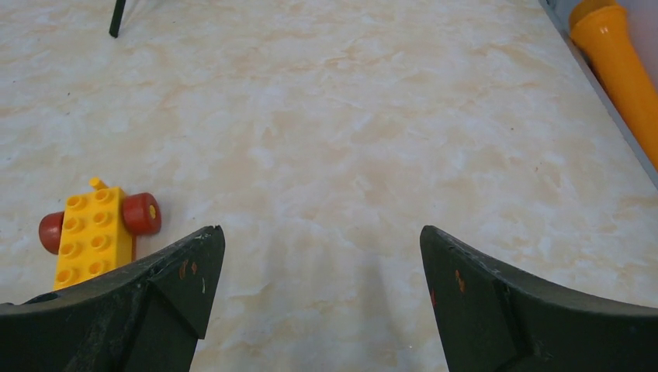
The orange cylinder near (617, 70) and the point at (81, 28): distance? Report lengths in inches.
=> 21.7 in
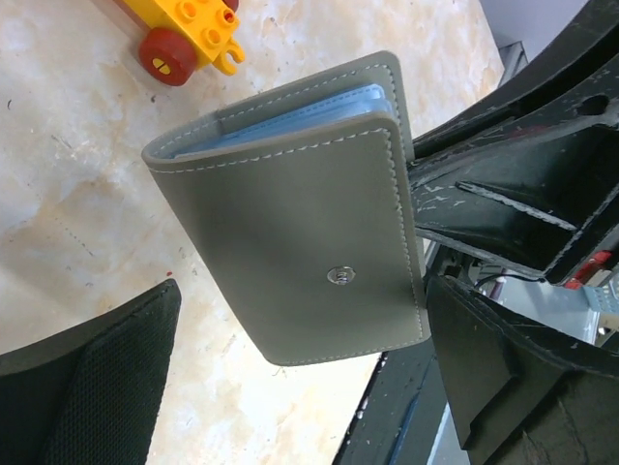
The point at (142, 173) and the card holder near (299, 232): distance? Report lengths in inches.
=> 5.0 in
